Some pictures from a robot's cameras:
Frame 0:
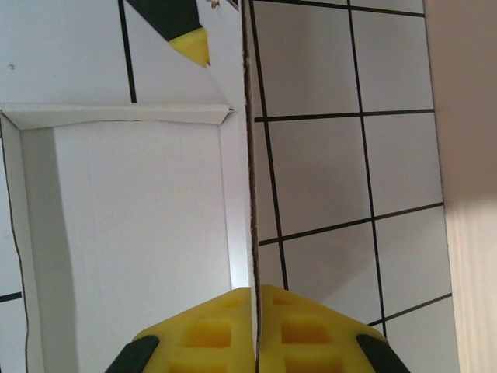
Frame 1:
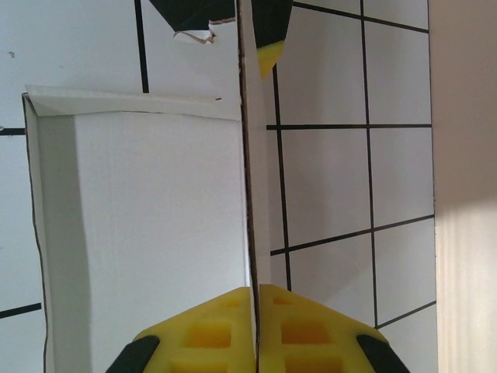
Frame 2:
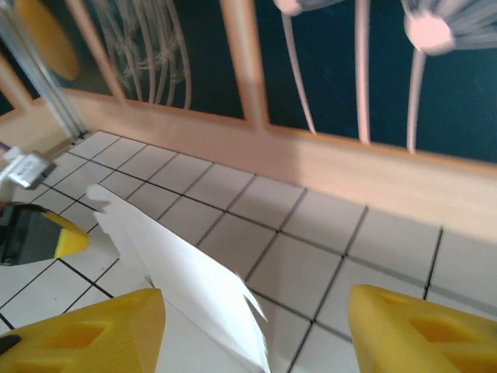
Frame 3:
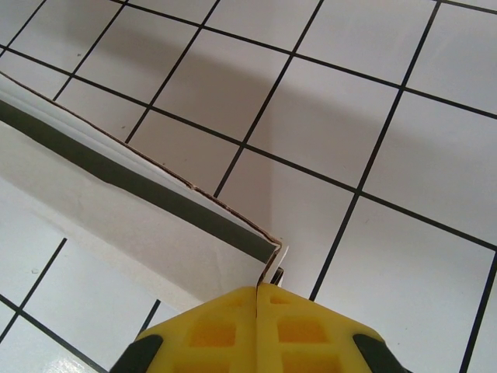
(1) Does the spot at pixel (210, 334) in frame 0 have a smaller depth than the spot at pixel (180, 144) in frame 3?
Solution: yes
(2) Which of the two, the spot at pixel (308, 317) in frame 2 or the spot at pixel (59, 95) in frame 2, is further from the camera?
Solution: spot at pixel (59, 95) in frame 2
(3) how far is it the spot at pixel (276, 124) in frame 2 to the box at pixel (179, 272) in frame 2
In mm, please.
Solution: 260
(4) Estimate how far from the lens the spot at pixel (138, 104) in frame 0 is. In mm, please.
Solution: 216
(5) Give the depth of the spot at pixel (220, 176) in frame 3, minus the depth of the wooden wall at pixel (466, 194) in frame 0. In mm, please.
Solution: -51
